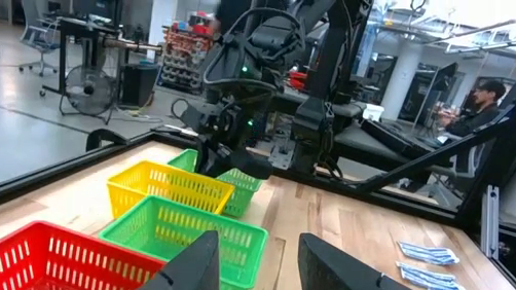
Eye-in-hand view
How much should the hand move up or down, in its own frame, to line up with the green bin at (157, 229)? 14.1 centimetres down
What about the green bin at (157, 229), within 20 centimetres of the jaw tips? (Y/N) N
